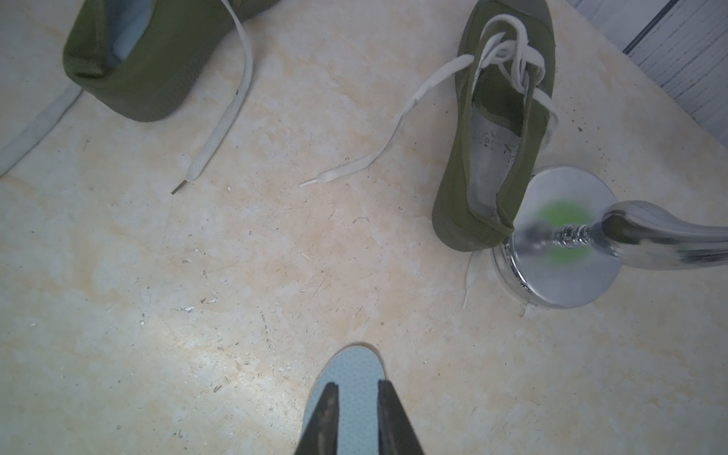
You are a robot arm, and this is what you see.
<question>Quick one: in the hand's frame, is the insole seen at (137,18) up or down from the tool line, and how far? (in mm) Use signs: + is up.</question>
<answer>145</answer>
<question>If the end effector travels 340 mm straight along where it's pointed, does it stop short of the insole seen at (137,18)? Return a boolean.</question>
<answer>False</answer>
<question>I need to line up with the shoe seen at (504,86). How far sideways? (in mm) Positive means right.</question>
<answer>131</answer>
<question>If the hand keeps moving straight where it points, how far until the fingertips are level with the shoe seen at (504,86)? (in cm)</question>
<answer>21</answer>
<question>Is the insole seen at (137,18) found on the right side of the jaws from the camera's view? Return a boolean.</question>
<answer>False</answer>
